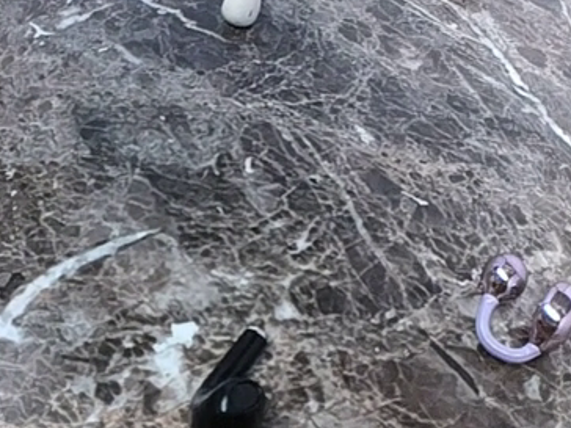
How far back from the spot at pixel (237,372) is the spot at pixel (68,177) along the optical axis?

35 millimetres

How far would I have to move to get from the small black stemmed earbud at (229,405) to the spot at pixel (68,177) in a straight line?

87 millimetres

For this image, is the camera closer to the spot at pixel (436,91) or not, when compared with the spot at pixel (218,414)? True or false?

false

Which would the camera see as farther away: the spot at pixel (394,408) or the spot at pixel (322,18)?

the spot at pixel (322,18)

